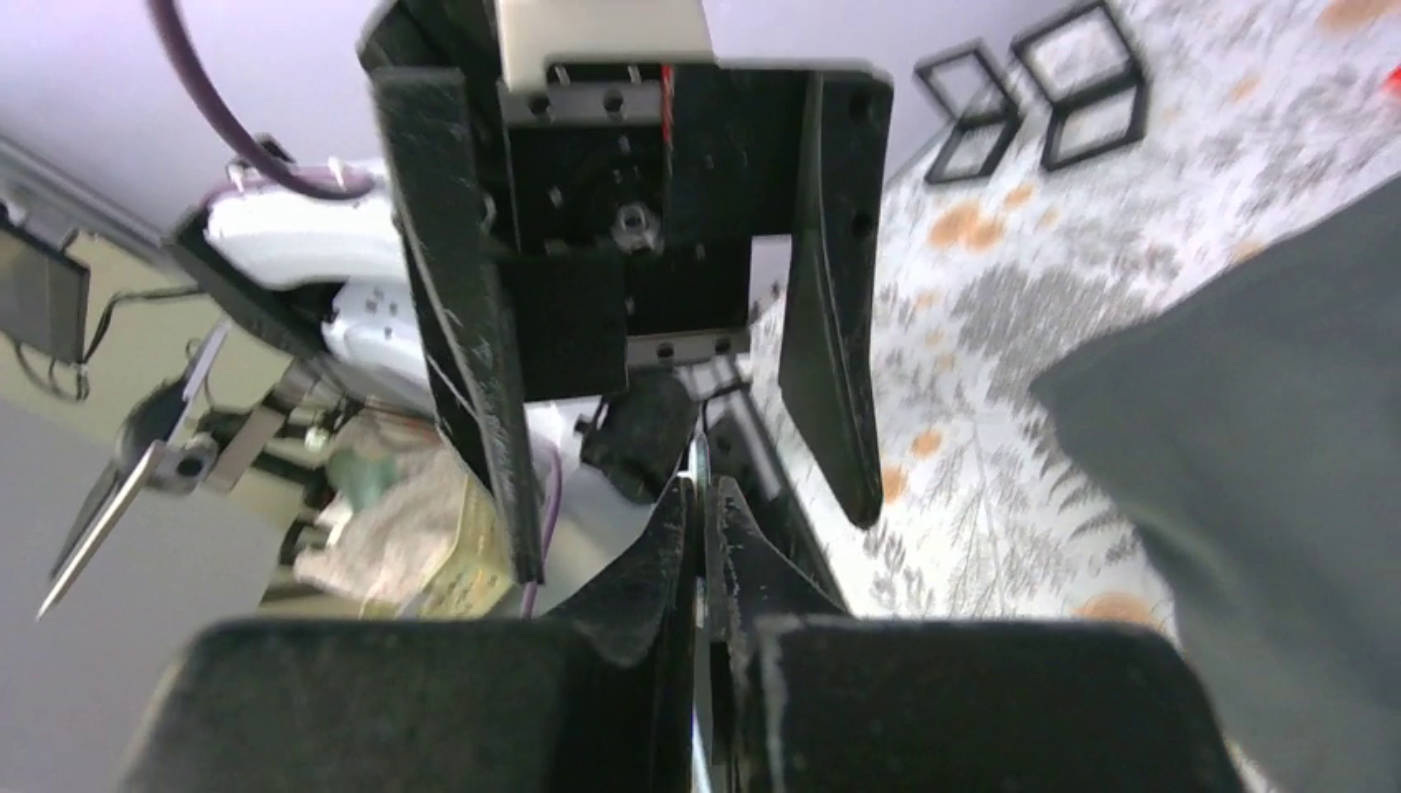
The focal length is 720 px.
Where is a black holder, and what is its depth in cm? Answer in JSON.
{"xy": [1005, 116], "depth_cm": 60.4}
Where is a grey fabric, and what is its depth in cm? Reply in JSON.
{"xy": [1223, 408], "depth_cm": 32.4}
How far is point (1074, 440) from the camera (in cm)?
37.9
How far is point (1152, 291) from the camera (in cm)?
41.3
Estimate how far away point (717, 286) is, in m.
0.235
